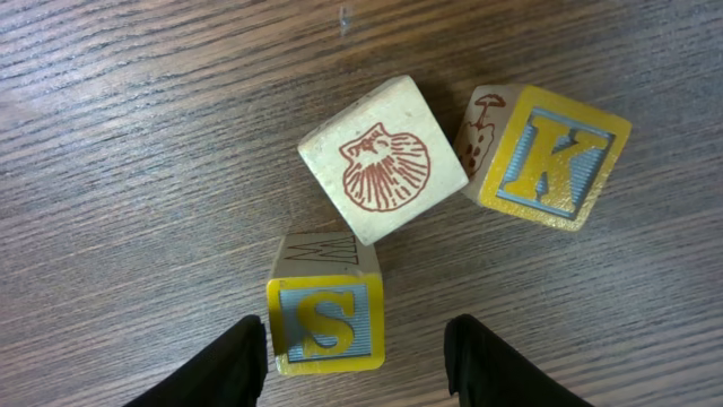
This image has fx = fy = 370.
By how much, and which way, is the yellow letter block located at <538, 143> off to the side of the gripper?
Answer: Right by 4.2 cm
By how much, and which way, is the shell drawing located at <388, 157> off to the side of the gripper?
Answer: Right by 0.7 cm
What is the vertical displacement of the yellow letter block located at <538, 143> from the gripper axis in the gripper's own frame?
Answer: Up by 4.8 cm
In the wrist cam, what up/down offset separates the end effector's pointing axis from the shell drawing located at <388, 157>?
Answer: Up by 4.5 cm
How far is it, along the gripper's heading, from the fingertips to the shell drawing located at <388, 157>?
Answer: 1.0 cm
